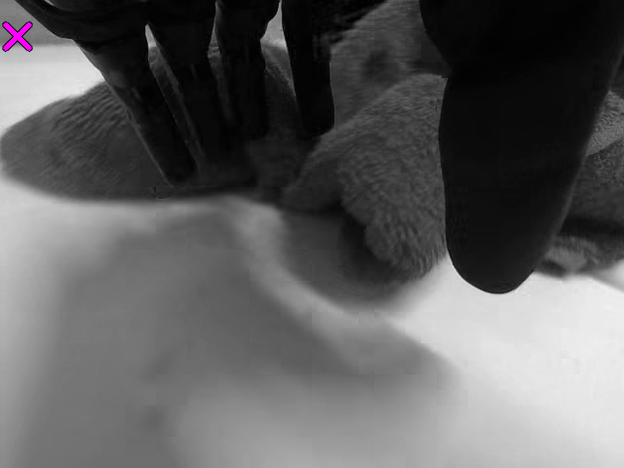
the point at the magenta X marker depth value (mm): 559
